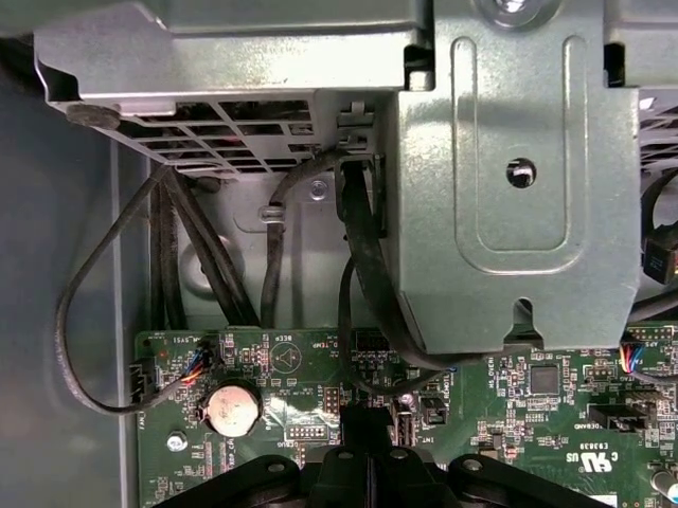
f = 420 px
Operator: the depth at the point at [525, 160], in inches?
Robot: That's 3.2 inches.
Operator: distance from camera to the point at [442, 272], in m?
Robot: Its depth is about 0.083 meters.
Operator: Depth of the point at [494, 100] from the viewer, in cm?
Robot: 8.2 centimeters from the camera.
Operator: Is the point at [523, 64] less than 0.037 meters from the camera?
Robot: No
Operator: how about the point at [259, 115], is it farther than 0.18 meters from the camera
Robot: No
